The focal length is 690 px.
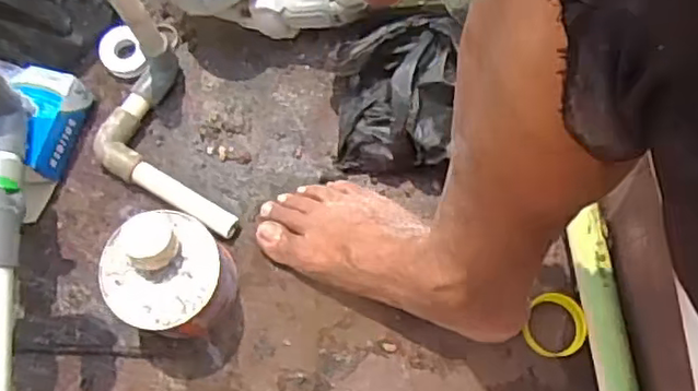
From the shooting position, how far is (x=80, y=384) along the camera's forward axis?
636 millimetres

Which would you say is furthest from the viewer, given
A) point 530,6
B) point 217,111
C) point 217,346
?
point 217,111

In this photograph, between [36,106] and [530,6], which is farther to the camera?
[36,106]

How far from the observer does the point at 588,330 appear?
622mm

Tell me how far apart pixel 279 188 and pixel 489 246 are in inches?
10.04

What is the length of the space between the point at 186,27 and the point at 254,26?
82 millimetres

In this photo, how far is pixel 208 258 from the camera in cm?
58.5

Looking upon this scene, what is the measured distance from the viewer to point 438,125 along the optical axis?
637 mm

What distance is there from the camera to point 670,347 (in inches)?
22.74

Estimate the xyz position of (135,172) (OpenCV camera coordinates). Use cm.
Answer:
(-20.6, -2.3, 66.6)

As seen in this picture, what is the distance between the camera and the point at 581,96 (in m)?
0.332

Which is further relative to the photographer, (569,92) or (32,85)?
(32,85)

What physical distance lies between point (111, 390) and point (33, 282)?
0.132 metres

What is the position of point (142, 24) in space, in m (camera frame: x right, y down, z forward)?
(-0.186, -0.154, 0.624)

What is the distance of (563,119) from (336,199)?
13.39 inches

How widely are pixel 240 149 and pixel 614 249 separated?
0.372m

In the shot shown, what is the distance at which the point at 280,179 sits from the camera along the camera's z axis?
688mm

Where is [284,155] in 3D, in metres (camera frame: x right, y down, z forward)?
(-0.064, -0.040, 0.693)

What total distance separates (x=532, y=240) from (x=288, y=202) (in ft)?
0.849

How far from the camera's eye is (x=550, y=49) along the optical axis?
0.323 metres

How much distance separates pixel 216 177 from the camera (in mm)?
689

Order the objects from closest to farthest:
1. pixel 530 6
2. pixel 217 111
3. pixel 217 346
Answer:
pixel 530 6 → pixel 217 346 → pixel 217 111
